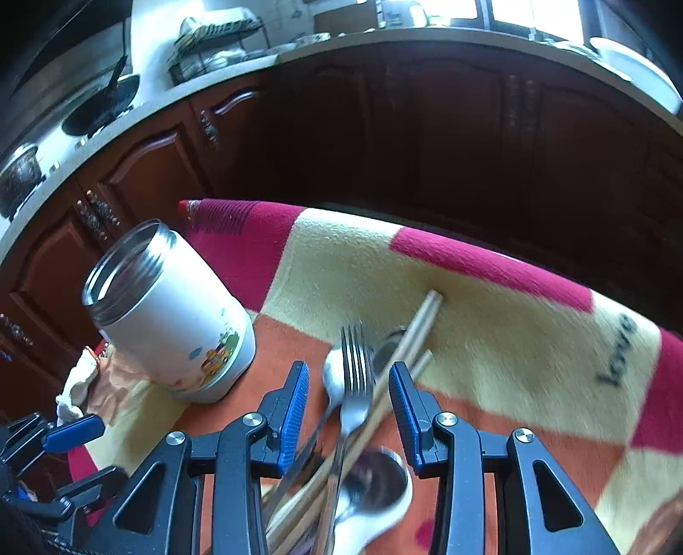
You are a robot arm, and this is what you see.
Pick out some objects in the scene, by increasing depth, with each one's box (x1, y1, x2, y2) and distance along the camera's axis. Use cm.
- white insulated food jar: [82, 220, 255, 403]; 12.2 cm
- metal spoon: [290, 447, 412, 555]; 12.6 cm
- wooden chopstick: [266, 290, 443, 555]; 12.6 cm
- metal fork: [311, 322, 374, 555]; 15.2 cm
- metal spoon: [263, 345, 344, 525]; 17.1 cm
- metal spoon: [372, 326, 406, 382]; 18.2 cm

